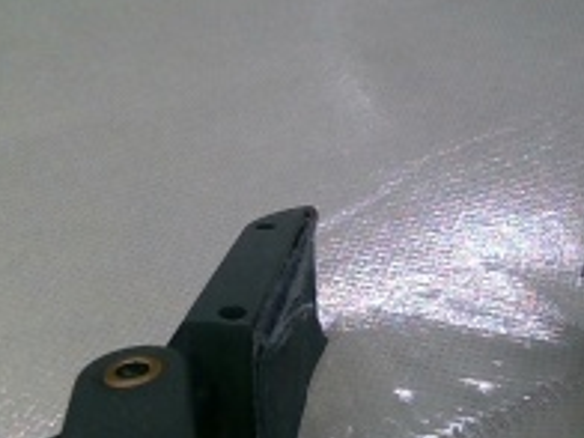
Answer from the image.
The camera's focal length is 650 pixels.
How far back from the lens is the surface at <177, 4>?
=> Around 27.4 centimetres.
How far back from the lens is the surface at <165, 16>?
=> Around 27.0 centimetres.
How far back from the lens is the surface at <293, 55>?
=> Around 24.3 centimetres.
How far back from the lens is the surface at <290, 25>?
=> Around 25.7 centimetres.
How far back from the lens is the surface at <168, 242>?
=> Around 18.5 centimetres.
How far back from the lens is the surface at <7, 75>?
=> Around 25.1 centimetres.
